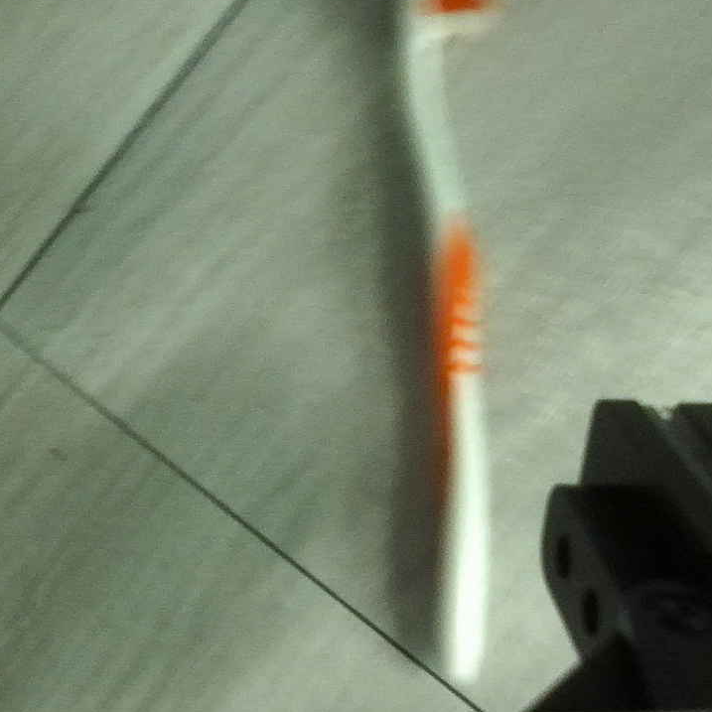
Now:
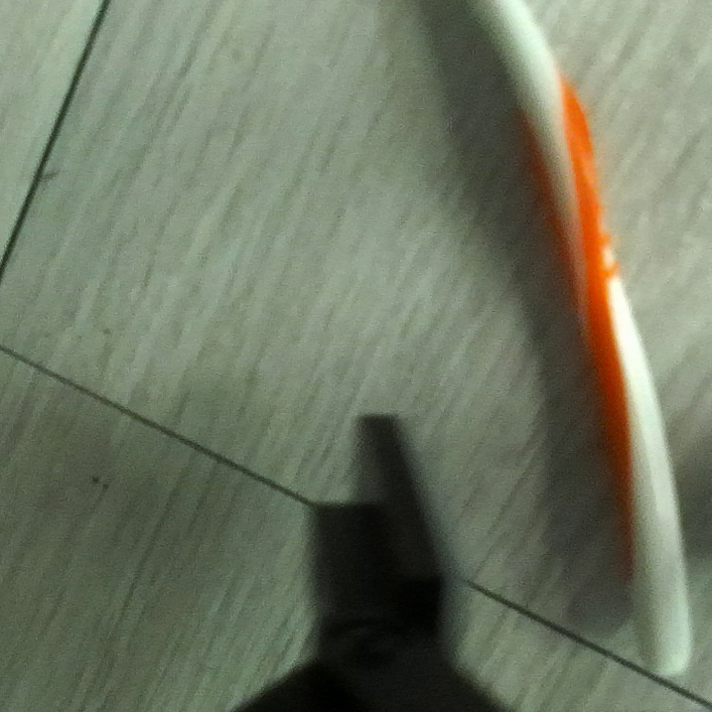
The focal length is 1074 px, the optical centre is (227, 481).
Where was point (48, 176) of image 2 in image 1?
[83, 210]
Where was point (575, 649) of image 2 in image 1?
[396, 658]
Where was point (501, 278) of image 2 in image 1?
[404, 364]
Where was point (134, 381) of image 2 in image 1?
[107, 380]
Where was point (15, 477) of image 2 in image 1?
out of view
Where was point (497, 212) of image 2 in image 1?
[410, 315]
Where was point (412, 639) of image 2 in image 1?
on the gripper
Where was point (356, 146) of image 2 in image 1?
[317, 244]
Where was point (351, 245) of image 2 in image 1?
[299, 315]
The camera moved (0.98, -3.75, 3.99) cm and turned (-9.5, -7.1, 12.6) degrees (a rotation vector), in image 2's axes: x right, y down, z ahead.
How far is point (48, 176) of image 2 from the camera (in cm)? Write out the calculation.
Same point in image 1: (83, 210)
Lens distortion: small
Without the rotation = (83, 210) rotated by (9.5, 7.1, -12.6) degrees = (134, 42)
Shift in y = 42 - 176 = -134 px
Pixels from centre = 42 - 481 = -439 px
Depth = (focal length · move down - pixels from centre · move ahead) / shift = (1074 · (-3.75) - (-439) · 3.99) / (-134) = (-4027.5 - (-1751.61)) / (-134) = -2275.89 / (-134) = 17.0 cm
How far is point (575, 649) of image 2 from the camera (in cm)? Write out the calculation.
Same point in image 1: (396, 658)
Lens distortion: small
Without the rotation = (396, 658) rotated by (9.5, 7.1, -12.6) degrees = (548, 426)
Shift in y = 426 - 649 = -223 px
Pixels from centre = 426 - 481 = -55 px
Depth = (focal length · move down - pixels from centre · move ahead) / shift = (1074 · (-3.75) - (-55) · 3.99) / (-223) = (-4027.5 - (-219.45)) / (-223) = -3808.05 / (-223) = 17.1 cm
